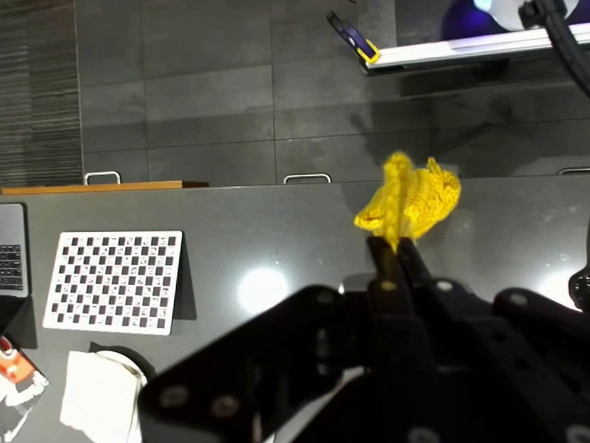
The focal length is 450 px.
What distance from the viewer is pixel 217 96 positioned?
192.2cm

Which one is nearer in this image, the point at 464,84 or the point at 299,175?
the point at 464,84

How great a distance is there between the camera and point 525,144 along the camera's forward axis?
1551 millimetres

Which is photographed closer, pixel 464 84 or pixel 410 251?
pixel 410 251

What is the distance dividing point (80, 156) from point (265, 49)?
40.21 inches

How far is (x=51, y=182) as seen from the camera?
223.3cm

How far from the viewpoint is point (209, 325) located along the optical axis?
91.2cm

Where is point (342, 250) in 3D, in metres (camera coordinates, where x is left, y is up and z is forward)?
(-0.085, -0.053, 0.813)

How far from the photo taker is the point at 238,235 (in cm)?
87.9

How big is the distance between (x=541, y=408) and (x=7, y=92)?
2.703 m

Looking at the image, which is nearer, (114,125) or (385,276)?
(385,276)

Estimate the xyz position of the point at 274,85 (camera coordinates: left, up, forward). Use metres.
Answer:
(0.083, 0.555, 1.841)

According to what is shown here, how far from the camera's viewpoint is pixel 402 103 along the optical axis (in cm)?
168.2

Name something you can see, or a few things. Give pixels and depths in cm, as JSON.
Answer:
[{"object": "checkered board", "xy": [112, 282], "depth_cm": 93.9}]

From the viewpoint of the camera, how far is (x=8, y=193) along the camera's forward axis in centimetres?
108.5

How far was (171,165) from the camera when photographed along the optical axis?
2.016m

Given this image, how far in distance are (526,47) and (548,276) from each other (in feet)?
1.272

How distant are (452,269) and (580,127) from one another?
1.095 metres
